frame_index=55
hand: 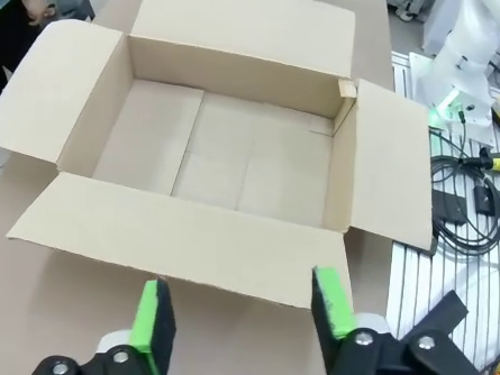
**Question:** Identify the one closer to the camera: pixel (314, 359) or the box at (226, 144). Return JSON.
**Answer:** {"result": "pixel (314, 359)"}

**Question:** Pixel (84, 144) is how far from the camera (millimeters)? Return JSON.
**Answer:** {"result_mm": 514}

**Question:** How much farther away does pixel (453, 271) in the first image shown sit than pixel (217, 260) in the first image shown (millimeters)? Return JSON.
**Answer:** {"result_mm": 331}

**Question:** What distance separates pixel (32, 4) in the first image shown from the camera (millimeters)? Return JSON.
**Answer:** {"result_mm": 893}

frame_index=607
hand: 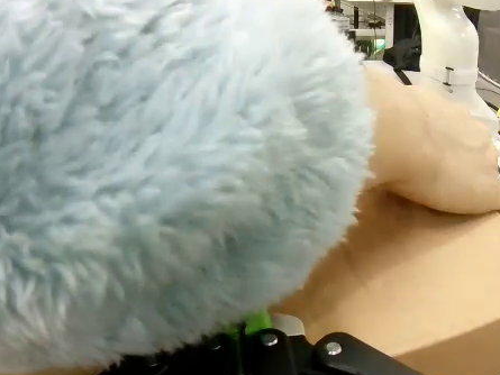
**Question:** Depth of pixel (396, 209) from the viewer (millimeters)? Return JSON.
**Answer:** {"result_mm": 216}

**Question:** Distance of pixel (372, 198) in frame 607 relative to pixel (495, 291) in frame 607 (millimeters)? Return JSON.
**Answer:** {"result_mm": 90}

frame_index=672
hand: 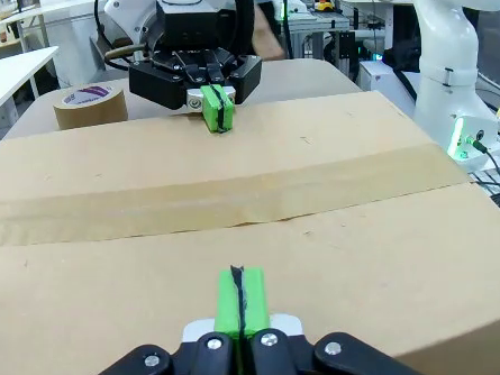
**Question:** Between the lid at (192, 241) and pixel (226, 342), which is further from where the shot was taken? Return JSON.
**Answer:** {"result": "lid at (192, 241)"}

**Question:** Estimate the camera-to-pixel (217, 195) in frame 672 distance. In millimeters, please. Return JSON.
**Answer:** {"result_mm": 235}

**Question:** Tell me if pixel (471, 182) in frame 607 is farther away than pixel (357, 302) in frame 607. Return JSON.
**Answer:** {"result": true}

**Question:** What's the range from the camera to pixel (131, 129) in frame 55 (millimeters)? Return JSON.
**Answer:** {"result_mm": 607}

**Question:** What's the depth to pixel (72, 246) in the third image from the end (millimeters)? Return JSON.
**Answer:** {"result_mm": 346}

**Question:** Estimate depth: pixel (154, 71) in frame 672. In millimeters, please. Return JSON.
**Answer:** {"result_mm": 331}

